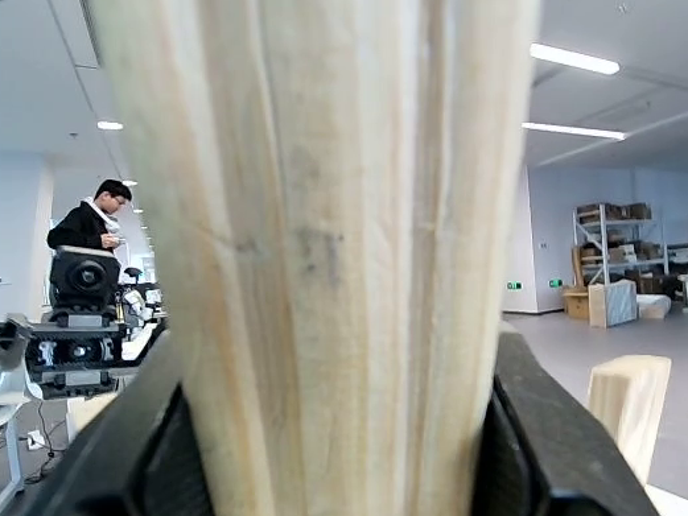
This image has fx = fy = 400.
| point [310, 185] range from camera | 0.047 m. |
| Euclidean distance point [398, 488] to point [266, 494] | 0.021 m. |
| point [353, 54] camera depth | 0.042 m. |
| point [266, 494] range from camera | 0.062 m. |
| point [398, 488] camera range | 0.062 m. |
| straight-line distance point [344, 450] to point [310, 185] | 0.039 m. |
